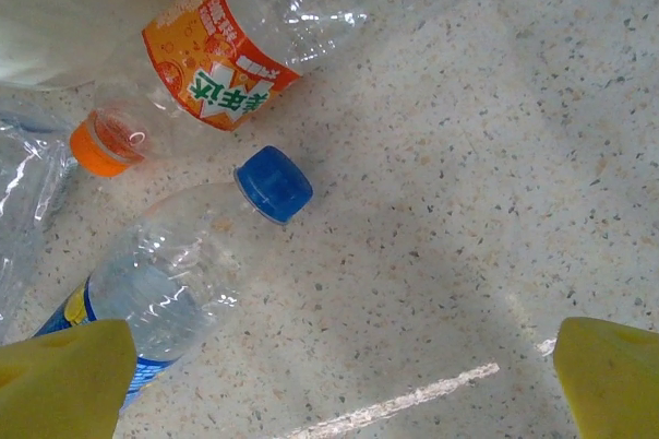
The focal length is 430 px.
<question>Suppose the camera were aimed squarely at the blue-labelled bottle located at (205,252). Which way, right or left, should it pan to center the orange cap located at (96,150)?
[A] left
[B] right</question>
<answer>[A] left</answer>
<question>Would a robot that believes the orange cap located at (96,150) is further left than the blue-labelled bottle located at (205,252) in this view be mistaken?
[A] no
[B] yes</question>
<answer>[A] no</answer>
